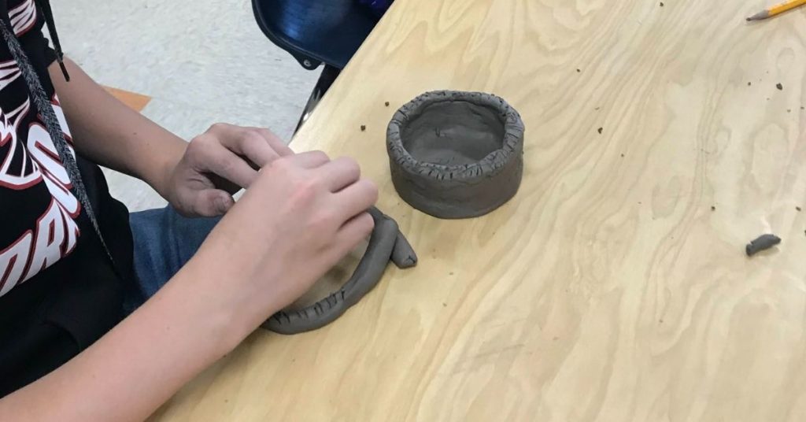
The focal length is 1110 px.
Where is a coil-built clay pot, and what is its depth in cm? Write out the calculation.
Pixel: (356, 284)
Endpoints: (279, 332), (403, 235)
Size in the image = sqrt((403 - 279)^2 + (332 - 235)^2) = 157 px
True size: about 9.7 cm
Depth = focal length * true size / size in the image = 1110 * 9.7 / 157 = 68.6 cm
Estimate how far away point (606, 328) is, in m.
0.657
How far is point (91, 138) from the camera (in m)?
0.844
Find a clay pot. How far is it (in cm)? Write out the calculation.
Pixel: (456, 153)
Endpoints: (388, 151), (522, 154)
Size in the image = sqrt((522 - 388)^2 + (154 - 151)^2) = 134 px
True size: about 8.8 cm
Depth = focal length * true size / size in the image = 1110 * 8.8 / 134 = 72.9 cm
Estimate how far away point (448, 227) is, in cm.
72.3
